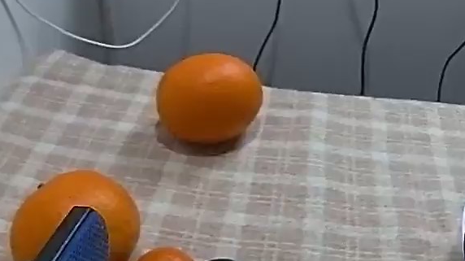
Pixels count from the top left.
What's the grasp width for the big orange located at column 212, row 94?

2.9 inches

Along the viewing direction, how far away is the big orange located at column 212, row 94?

13.2 inches

